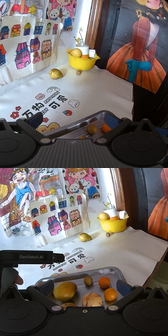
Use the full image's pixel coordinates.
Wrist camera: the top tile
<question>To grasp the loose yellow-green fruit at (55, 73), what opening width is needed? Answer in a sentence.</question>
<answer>To fit around the loose yellow-green fruit at (55, 73), the fingers should spread 0.062 meters.</answer>
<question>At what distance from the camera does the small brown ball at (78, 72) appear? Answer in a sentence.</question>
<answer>The distance from the camera to the small brown ball at (78, 72) is 0.541 meters.</answer>
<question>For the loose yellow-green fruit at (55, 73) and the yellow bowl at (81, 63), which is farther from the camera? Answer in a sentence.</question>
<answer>In this photo, of the loose yellow-green fruit at (55, 73) and the yellow bowl at (81, 63), the more distant one is the yellow bowl.</answer>
